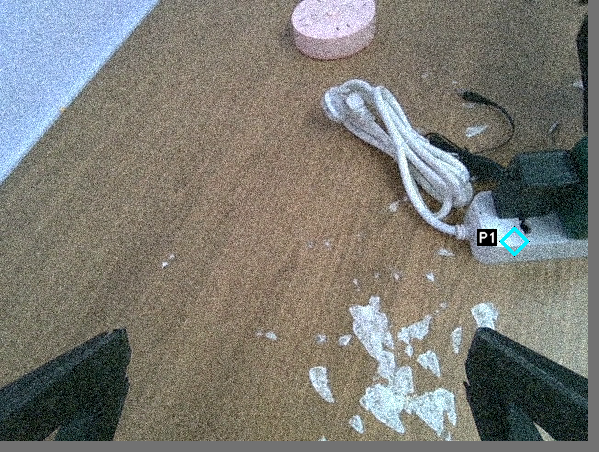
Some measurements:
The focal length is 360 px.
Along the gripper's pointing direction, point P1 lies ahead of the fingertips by 15.7 centimeters.
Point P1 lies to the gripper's right.
